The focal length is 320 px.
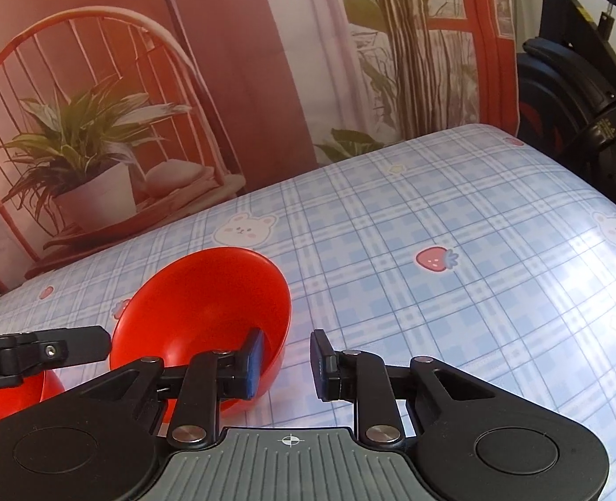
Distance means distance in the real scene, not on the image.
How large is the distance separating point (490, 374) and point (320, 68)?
1.287 ft

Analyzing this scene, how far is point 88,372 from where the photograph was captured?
221 millimetres

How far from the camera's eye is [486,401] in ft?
0.21

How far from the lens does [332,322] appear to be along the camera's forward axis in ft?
0.68

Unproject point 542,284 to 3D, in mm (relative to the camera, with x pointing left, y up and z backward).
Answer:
(-159, -22, -181)

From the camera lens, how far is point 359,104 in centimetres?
42.9

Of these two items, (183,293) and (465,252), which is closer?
(183,293)

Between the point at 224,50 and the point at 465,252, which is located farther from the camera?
the point at 224,50

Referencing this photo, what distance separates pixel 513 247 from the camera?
210mm

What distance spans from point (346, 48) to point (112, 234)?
0.44 m

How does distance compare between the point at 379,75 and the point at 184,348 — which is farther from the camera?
the point at 379,75

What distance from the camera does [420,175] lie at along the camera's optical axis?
29.7cm

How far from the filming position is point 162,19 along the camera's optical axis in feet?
0.96

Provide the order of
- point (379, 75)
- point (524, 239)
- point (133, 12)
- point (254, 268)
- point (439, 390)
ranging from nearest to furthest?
point (439, 390), point (254, 268), point (524, 239), point (133, 12), point (379, 75)

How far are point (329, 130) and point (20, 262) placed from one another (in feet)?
1.95

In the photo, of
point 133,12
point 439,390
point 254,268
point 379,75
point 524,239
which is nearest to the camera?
point 439,390

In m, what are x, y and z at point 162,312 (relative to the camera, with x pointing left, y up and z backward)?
(0.086, -0.037, -0.181)

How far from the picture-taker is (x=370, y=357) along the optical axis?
0.09 m

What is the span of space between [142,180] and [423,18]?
45.7cm

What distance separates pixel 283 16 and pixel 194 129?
19.0cm

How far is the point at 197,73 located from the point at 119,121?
0.400ft

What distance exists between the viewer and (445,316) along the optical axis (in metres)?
0.19

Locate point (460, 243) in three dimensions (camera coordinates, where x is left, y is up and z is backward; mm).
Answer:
(-113, 6, -227)
